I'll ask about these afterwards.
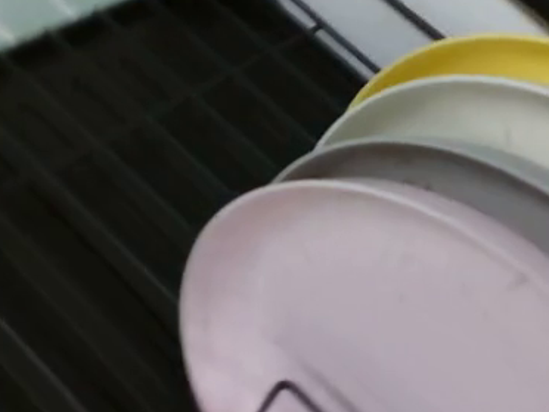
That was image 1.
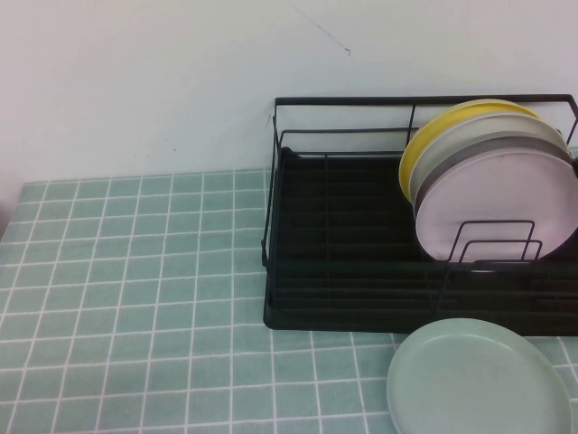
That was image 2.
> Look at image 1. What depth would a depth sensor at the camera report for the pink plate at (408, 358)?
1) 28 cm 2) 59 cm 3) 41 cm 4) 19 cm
1
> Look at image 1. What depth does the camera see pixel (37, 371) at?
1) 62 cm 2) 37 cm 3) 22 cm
2
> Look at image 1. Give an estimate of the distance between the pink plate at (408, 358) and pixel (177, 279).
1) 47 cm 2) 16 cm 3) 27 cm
2
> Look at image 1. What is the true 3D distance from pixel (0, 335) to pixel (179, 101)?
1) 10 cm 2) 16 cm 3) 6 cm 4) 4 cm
2
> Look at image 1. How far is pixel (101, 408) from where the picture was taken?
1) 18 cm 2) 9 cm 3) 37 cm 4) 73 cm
3
